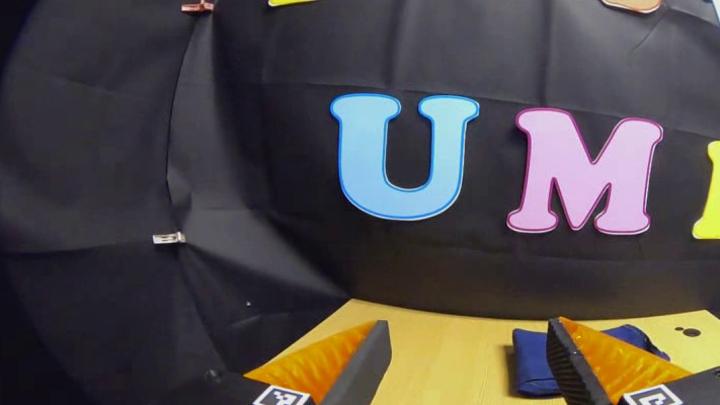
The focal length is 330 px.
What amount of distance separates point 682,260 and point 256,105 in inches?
51.66

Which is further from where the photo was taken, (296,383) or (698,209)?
(698,209)

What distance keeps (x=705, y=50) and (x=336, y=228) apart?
3.890 feet

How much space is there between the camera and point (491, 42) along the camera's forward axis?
64.1 centimetres

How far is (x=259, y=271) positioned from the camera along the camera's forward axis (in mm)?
963

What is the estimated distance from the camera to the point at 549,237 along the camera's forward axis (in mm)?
664

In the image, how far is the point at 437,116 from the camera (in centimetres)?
70.3

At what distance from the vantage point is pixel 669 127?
1.585 ft

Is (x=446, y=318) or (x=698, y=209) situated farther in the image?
(x=446, y=318)

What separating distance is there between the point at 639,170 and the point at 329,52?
2.863 ft

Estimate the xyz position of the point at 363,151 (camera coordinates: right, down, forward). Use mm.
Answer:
(5, -140, 790)

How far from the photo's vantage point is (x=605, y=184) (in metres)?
0.58

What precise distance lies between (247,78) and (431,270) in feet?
2.77

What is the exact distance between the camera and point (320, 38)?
0.81 meters

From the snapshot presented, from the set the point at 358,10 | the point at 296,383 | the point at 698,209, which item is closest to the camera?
the point at 296,383

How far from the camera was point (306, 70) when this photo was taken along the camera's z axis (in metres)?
0.83

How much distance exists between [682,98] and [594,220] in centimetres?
43.9

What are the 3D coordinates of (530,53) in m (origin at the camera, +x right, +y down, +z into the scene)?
(0.375, -0.403, 0.605)

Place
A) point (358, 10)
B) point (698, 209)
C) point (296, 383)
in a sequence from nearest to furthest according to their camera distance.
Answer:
1. point (296, 383)
2. point (698, 209)
3. point (358, 10)

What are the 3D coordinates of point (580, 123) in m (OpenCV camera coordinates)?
(0.485, -0.203, 0.579)

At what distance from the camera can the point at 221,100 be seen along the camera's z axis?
3.237 feet

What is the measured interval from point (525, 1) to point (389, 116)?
1.631 ft
